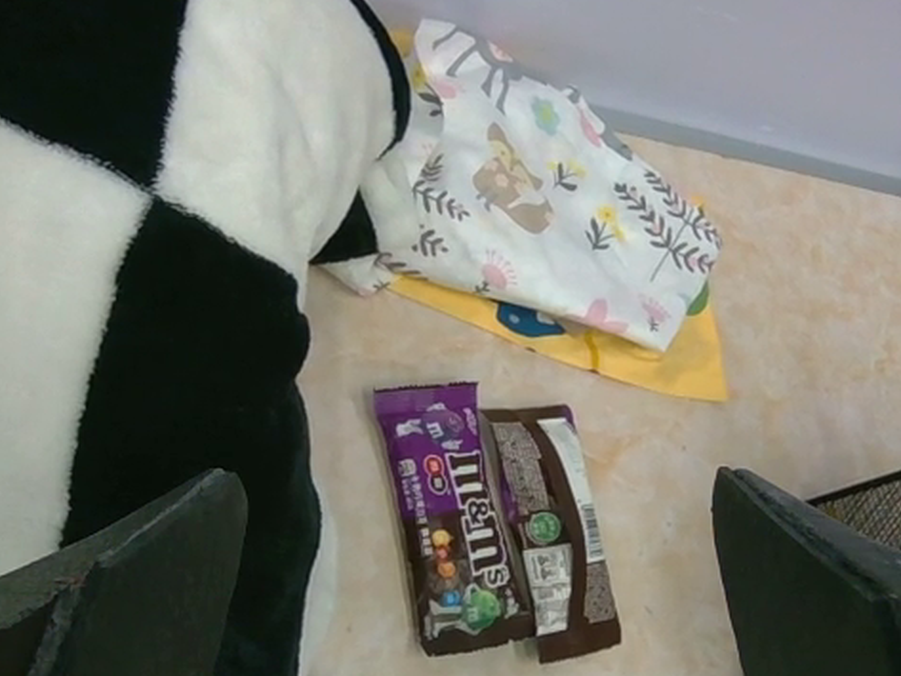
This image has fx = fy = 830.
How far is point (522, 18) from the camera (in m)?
0.56
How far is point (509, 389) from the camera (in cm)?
48.6
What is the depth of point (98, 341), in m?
0.21
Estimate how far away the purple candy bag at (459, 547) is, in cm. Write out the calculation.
Physical size: about 13.7 cm
Endpoints: (428, 387), (479, 648)
Size in pixels = sqrt((479 - 428)^2 + (648 - 387)^2) = 266 px
Distance from the camera = focal length * physical size / size in pixels = 830 * 13.7 / 266 = 42.7 cm
